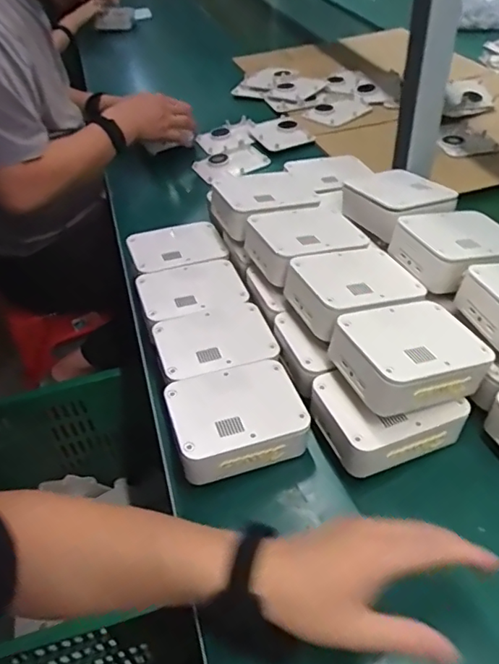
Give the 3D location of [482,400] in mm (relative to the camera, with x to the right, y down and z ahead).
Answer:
(224, 66, 513)

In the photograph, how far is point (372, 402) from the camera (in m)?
0.477

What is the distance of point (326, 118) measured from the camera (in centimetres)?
107.3

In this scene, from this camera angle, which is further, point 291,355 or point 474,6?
point 474,6

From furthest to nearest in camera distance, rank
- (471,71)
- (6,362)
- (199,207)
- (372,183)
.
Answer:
1. (6,362)
2. (471,71)
3. (199,207)
4. (372,183)

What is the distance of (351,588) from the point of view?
1.156 ft

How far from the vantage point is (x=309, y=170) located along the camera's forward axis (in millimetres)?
816

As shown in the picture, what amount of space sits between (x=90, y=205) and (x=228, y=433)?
701 millimetres

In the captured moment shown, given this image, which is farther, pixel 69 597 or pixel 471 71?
pixel 471 71

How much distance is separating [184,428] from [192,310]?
0.583 ft

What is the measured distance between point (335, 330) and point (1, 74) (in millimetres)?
696

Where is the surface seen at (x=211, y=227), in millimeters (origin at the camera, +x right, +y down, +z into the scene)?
(-55, -151, 768)

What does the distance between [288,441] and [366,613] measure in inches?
7.15

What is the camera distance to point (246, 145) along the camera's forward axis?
104.1 cm

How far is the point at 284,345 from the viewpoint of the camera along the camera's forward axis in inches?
23.23

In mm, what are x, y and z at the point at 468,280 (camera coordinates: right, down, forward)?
(222, -52, 538)

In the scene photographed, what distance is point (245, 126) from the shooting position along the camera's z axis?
108.3cm

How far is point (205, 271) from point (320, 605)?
44.6 centimetres

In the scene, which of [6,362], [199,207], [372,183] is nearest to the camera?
[372,183]

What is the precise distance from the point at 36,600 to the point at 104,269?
3.317 feet

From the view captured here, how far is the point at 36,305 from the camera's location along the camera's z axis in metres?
1.462

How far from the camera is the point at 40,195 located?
35.56 inches

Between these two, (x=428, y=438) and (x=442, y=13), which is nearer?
(x=428, y=438)
